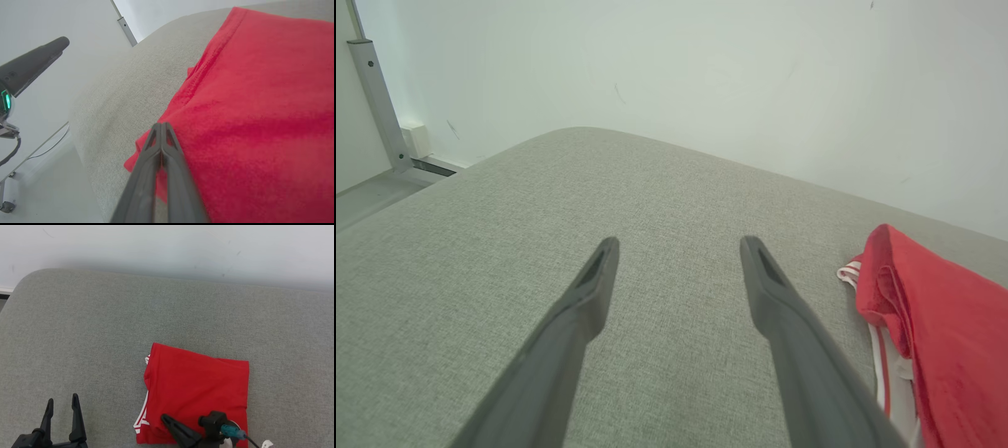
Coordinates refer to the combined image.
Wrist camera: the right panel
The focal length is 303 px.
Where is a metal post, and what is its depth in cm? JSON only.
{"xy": [371, 94], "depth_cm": 63.2}
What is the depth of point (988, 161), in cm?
50.5
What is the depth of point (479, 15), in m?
0.60
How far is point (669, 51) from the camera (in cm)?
55.1
